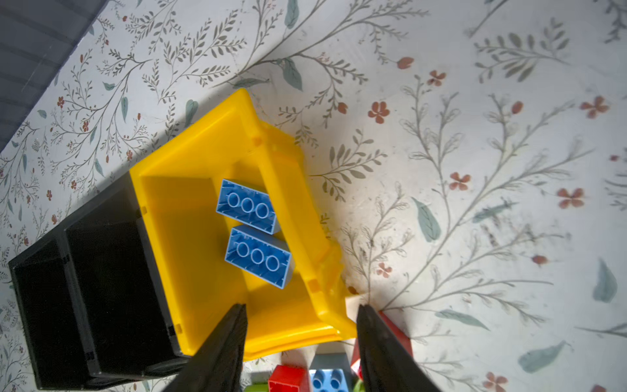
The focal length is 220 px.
How far is the black rectangular plastic bin at pixel column 99, row 283 laterally from where the fingertips are, in centimeters? Number only. Use signs: + is right.
-21

How far would the fingers have to move in a straight line to touch the yellow bin at pixel column 229, row 146, in centimeters? Number only.
14

From the camera, how far is the black rectangular plastic bin at pixel column 99, row 283, in centimeters? Number only.
23

